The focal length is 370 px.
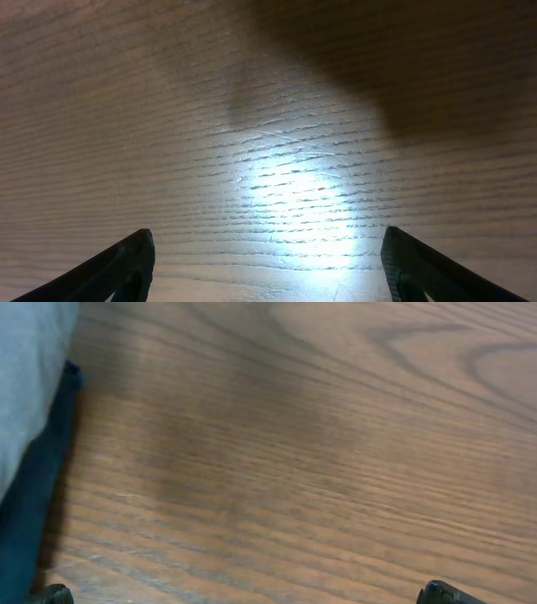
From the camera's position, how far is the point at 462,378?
0.352 m

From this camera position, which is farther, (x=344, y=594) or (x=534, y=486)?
(x=534, y=486)

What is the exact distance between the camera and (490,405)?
35.0 centimetres

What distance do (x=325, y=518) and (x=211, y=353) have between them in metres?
0.162

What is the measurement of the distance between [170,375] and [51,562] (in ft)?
0.526

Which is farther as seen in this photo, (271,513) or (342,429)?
(342,429)

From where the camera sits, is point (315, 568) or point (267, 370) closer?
point (315, 568)

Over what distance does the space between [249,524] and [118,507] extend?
3.73 inches

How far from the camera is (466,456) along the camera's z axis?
12.99 inches

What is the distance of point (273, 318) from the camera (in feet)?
1.060

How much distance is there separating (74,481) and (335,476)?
0.197m

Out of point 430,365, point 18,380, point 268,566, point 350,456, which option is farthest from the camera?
point 430,365

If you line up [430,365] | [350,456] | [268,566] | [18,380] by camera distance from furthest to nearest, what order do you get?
[430,365], [350,456], [268,566], [18,380]

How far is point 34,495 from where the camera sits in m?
0.203

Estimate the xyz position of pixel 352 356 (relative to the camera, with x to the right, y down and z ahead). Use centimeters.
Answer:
(7.4, -8.4, 33.1)

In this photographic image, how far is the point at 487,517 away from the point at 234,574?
0.725 feet

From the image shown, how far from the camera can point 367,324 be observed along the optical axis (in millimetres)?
344

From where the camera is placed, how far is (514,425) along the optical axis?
350mm

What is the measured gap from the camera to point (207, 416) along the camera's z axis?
0.936 feet

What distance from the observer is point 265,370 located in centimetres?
30.8

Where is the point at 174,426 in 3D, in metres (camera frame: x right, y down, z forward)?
(-0.072, -0.020, 0.277)

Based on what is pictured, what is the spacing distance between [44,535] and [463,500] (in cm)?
32.8

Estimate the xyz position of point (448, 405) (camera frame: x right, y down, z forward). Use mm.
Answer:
(161, -42, 340)
